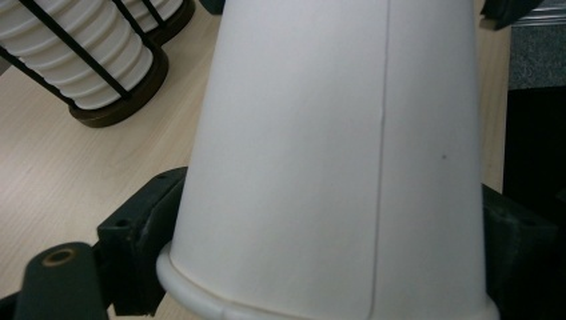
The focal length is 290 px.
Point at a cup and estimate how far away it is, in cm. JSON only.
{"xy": [334, 146], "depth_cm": 5.0}
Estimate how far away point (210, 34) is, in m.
0.291
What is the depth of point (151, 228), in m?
0.068
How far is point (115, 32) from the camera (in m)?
0.234
